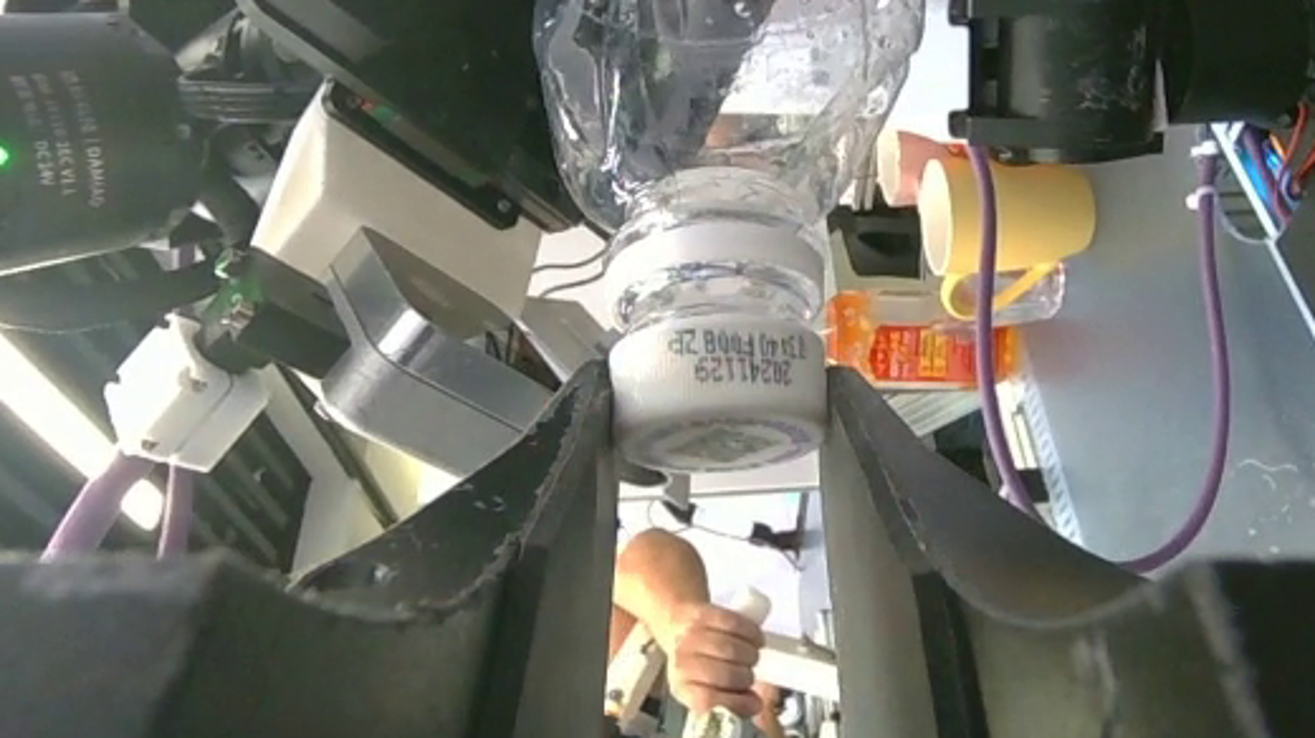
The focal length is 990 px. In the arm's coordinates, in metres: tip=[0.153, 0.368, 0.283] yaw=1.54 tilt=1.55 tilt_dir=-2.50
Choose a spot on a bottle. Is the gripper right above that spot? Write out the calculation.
Bottle: at (729, 8)
Where the gripper would land: right of the image
Gap right in the image: about 0.004 m
Gap up in the image: about 0.053 m
Image right, in the arm's axes = (cos(yaw), sin(yaw)) = (cos(1.54), sin(1.54)) = (0.031, 1.000)
Image up, in the arm's axes = (-sin(yaw), cos(yaw)) = (-1.000, 0.031)
Move = gap right * image right + gap up * image up = 0.004 * (0.031, 1.000) + 0.053 * (-1.000, 0.031) = (-0.053, 0.006) m
Goal = tip + move = (0.153, 0.368) + (-0.053, 0.006) = (0.100, 0.374) m
Length of the move = sqrt((-0.053)^2 + 0.006^2) = 0.053 m
Lined up (within 0.02 m)? 0.053 >= 0.02, so no
